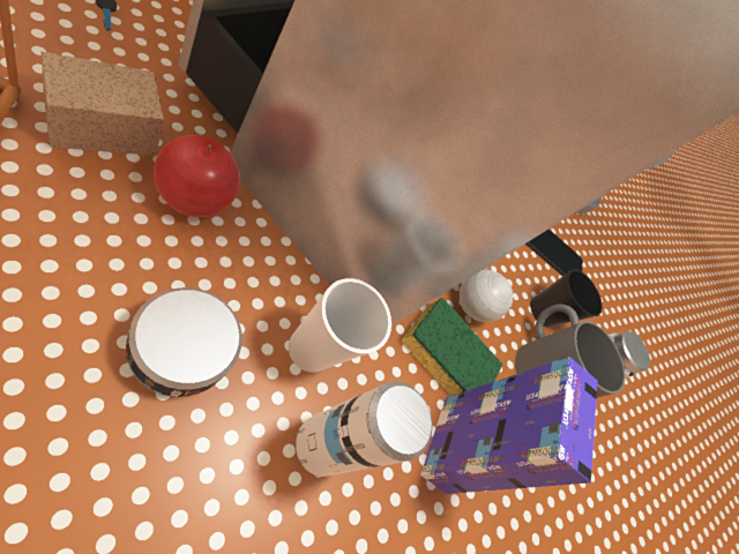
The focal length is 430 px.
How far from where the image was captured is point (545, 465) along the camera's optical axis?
328mm

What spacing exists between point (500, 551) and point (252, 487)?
0.273m

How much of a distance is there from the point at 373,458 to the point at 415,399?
0.049 metres

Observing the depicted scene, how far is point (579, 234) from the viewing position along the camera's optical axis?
33.00 inches

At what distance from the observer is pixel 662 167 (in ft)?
4.271

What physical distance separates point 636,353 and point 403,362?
323 millimetres

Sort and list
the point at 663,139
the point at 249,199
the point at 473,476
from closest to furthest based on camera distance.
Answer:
the point at 663,139
the point at 473,476
the point at 249,199

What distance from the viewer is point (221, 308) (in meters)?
0.367

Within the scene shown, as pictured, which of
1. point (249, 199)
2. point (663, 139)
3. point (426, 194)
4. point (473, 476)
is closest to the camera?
point (663, 139)

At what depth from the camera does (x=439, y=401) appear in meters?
0.489

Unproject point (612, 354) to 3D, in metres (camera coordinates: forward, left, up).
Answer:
(0.557, -0.312, -0.100)

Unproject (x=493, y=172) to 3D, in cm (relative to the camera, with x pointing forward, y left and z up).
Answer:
(30.7, -8.8, 7.4)

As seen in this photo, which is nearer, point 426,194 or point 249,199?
point 426,194

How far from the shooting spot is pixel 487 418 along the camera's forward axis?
0.407 meters

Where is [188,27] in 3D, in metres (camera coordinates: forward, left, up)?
(0.440, 0.183, 0.253)

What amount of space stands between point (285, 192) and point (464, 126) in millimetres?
208

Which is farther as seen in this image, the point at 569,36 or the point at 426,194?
the point at 426,194

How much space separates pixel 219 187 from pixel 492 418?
12.83 inches

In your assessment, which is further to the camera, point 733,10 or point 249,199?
point 249,199

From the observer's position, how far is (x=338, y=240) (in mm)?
434

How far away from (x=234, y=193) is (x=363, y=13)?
0.638 feet

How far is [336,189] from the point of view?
0.401 metres

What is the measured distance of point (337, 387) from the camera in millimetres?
431
